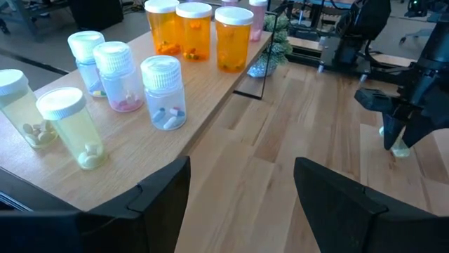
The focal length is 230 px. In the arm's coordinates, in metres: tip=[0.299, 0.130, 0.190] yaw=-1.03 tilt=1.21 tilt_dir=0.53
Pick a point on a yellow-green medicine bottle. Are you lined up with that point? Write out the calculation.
Yellow-green medicine bottle: at (61, 104)
Going straight down, the gripper lands: below the image
Gap right in the image ≈ -0.115 m
Gap up in the image ≈ 0.048 m
Image right, in the arm's axes = (cos(yaw), sin(yaw)) = (cos(-1.03), sin(-1.03)) = (0.515, -0.857)
Image up, in the arm's axes = (-sin(yaw), cos(yaw)) = (0.857, 0.515)
Move = gap right * image right + gap up * image up = -0.115 * (0.515, -0.857) + 0.048 * (0.857, 0.515) = (-0.018, 0.123) m
Target = tip + move = (0.299, 0.130) + (-0.018, 0.123) = (0.281, 0.253) m
Length of the move = sqrt((-0.018)^2 + 0.123^2) = 0.124 m
Lined up (within 0.02 m)? 0.124 >= 0.02, so no
